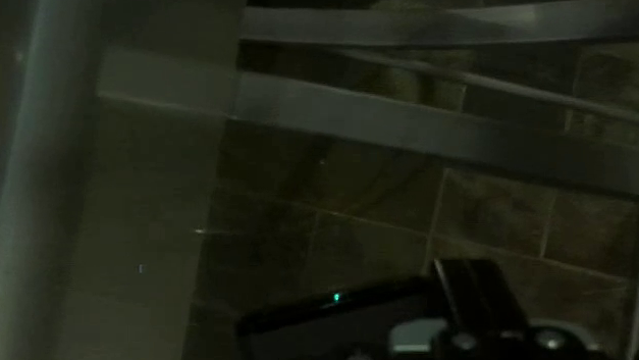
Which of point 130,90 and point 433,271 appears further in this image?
point 130,90

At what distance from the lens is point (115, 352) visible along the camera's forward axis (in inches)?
8.32

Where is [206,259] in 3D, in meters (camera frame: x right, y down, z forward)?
(-0.033, 0.023, 0.216)

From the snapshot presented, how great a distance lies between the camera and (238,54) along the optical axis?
227 mm

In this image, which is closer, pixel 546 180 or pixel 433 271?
pixel 433 271

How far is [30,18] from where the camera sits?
0.699 feet

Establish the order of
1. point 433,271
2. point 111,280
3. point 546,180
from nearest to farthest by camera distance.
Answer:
point 433,271 → point 111,280 → point 546,180

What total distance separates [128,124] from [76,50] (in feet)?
0.08

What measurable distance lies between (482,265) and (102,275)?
0.362 feet

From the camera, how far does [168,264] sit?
215 mm

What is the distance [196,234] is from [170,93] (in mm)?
41

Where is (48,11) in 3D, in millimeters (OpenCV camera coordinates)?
(-76, -47, 214)

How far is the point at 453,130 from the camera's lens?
0.751 feet

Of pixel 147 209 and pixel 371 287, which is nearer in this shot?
pixel 371 287

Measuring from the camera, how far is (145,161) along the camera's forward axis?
217mm

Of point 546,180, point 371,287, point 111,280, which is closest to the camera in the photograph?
point 371,287

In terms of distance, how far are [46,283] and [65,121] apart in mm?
46

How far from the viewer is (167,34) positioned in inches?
8.66

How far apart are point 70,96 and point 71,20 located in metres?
0.02

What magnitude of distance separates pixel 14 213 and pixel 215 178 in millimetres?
56

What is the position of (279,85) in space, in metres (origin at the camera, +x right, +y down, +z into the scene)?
(-0.012, -0.028, 0.224)

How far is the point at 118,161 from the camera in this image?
21.6 centimetres

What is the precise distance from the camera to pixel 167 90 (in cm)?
21.9
